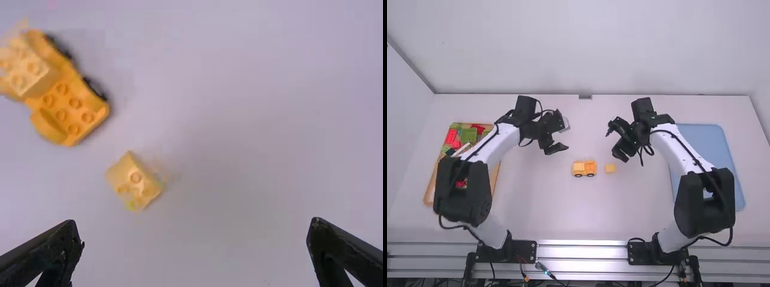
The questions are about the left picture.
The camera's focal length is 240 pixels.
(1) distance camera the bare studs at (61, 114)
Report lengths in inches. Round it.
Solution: Approx. 8 in
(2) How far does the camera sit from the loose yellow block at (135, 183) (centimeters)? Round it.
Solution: Approx. 20 cm
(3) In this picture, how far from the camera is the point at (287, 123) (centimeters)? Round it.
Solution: Approx. 22 cm
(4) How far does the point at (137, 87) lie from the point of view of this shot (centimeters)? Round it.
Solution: Approx. 22 cm
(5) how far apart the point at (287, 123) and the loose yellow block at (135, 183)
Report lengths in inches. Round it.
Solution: Approx. 6 in
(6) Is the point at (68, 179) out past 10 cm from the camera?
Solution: Yes
